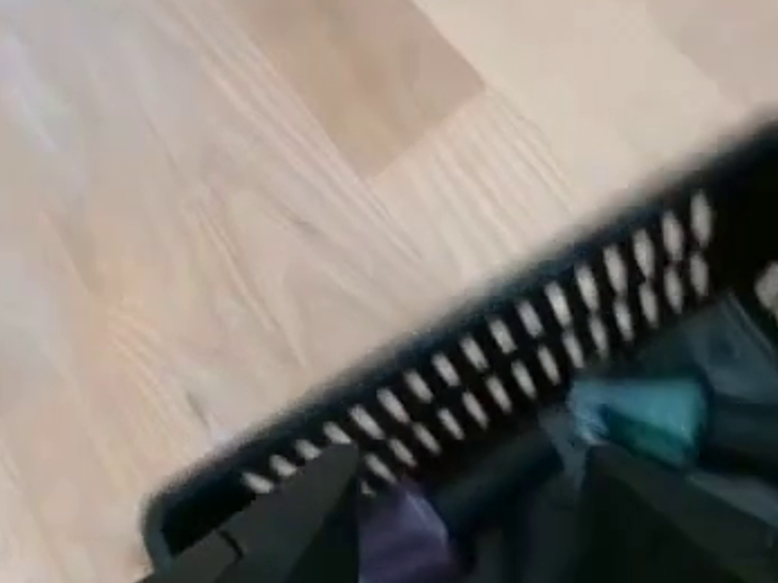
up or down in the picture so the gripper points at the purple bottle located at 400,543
down
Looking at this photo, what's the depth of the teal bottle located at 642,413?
169 mm
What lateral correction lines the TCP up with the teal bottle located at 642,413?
right by 46 mm
